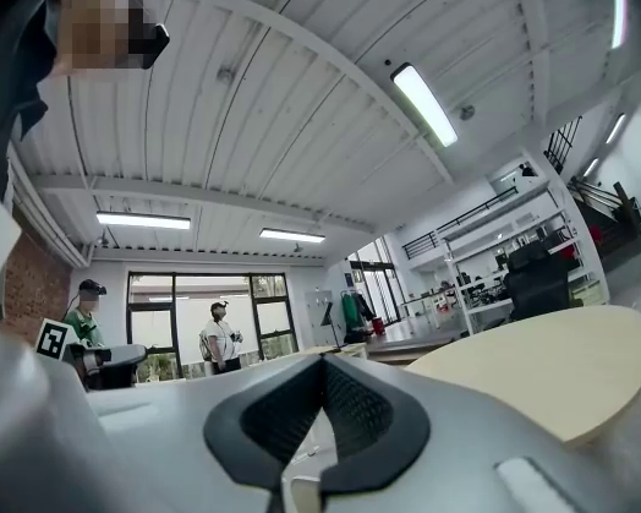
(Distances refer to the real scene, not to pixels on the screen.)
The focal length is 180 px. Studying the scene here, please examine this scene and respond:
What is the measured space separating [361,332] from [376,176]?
3.74 metres

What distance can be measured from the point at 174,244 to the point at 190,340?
71.89 inches

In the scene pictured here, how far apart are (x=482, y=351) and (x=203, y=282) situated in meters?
4.32

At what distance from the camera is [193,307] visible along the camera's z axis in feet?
10.46

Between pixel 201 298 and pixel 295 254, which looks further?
pixel 295 254

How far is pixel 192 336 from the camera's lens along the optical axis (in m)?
2.96

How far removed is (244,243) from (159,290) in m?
1.94

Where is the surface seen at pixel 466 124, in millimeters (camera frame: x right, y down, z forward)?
(1901, -1765, 1722)

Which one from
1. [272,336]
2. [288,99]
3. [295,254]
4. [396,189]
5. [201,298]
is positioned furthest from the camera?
[295,254]

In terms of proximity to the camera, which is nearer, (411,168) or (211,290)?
(411,168)

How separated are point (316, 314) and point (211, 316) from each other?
221.6 centimetres

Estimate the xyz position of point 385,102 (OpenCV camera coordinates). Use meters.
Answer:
(0.576, -1.396, 1.329)

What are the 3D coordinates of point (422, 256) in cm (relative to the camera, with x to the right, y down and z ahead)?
(304.5, -1.4, 505.8)

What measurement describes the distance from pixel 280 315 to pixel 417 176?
4.00m

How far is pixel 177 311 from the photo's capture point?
2973mm

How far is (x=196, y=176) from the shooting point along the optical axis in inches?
71.43

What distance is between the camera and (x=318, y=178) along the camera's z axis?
236.9 centimetres

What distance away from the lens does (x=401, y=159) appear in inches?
89.59

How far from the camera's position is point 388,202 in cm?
324.3

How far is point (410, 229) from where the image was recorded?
5367mm

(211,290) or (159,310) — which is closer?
(159,310)

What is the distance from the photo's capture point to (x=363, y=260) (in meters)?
5.40

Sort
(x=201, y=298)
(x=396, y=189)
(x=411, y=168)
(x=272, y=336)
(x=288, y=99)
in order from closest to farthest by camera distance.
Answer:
(x=288, y=99)
(x=411, y=168)
(x=396, y=189)
(x=201, y=298)
(x=272, y=336)
